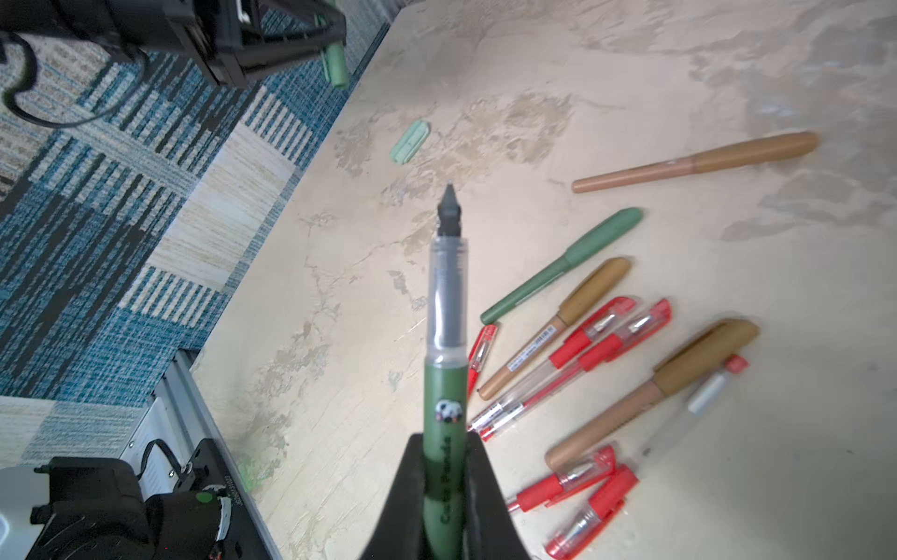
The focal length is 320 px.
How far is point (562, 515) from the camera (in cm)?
19.1
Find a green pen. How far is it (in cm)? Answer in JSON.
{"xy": [621, 222], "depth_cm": 22.7}
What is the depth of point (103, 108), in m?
0.411
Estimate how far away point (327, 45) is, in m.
0.237
